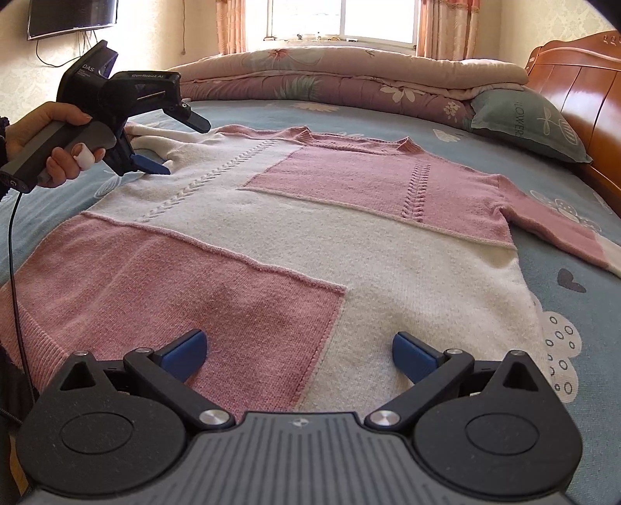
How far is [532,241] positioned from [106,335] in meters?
0.39

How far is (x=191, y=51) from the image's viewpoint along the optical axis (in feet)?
6.61

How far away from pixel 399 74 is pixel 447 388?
1008 mm

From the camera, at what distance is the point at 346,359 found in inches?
5.55

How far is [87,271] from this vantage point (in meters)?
0.19

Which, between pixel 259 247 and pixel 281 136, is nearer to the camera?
pixel 259 247

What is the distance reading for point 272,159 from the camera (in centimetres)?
36.9

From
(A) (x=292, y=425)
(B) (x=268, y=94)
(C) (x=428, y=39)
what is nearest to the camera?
(A) (x=292, y=425)

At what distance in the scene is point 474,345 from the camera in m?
0.14

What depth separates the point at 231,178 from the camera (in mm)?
309

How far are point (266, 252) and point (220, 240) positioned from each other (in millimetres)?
39

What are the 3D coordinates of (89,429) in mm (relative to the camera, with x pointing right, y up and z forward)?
(-46, -35, 43)

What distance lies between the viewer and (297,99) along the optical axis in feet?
2.97

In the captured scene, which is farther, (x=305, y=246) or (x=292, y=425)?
(x=305, y=246)

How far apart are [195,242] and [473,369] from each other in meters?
0.19

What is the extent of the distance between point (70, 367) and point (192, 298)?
0.342ft

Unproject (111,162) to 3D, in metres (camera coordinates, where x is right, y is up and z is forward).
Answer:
(-0.230, 0.128, 0.280)

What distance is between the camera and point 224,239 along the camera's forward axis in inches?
8.42

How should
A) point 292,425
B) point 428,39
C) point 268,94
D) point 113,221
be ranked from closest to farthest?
point 292,425 < point 113,221 < point 268,94 < point 428,39

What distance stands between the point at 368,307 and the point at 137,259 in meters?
0.17

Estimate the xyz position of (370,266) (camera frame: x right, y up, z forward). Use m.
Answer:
(0.048, 0.001, 0.196)

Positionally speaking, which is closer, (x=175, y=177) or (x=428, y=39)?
(x=175, y=177)

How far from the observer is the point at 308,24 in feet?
6.32
